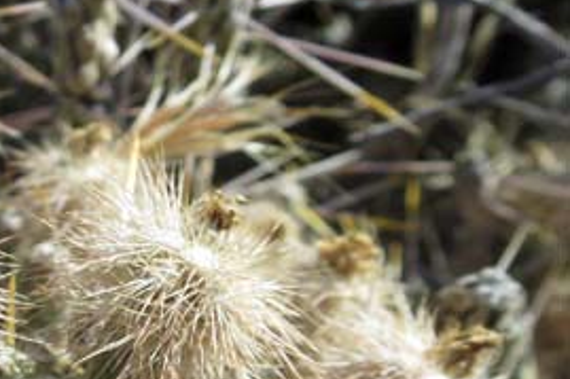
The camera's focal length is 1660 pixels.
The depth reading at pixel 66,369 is 146 millimeters.
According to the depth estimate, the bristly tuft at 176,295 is 134 millimeters from the camera.
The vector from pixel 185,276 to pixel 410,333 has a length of 33 millimeters.
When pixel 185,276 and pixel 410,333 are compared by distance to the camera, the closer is pixel 185,276.
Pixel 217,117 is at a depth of 179 millimeters.
